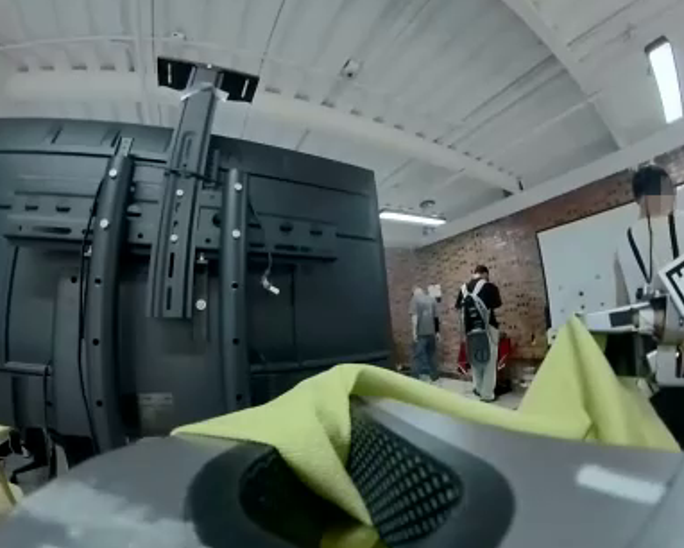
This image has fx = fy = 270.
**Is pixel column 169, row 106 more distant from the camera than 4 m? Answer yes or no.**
no

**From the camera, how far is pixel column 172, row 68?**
0.48 m

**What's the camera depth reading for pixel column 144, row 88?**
1.33 m

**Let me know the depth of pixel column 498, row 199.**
3.66 m

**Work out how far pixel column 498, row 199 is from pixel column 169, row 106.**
4.21 m

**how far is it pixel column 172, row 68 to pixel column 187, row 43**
1.34 m

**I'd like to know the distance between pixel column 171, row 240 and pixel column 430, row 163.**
2.75 m

